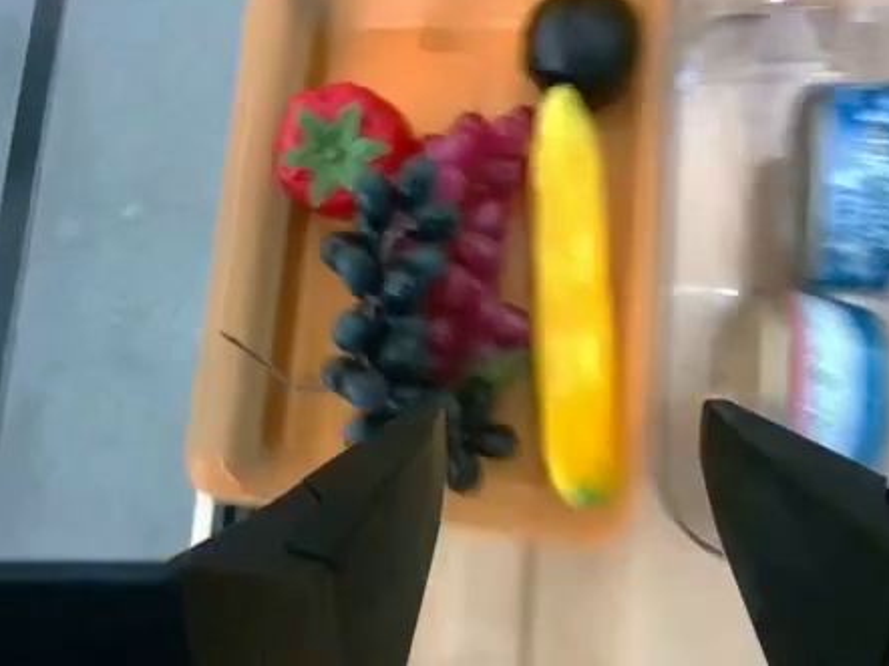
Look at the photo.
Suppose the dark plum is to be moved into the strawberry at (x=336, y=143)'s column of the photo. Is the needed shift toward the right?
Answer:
no
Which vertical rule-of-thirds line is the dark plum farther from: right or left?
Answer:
left
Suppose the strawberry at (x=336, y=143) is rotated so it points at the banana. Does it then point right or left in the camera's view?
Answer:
right
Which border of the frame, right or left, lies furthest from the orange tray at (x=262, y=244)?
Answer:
right
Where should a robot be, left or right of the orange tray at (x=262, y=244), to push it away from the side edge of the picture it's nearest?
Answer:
left
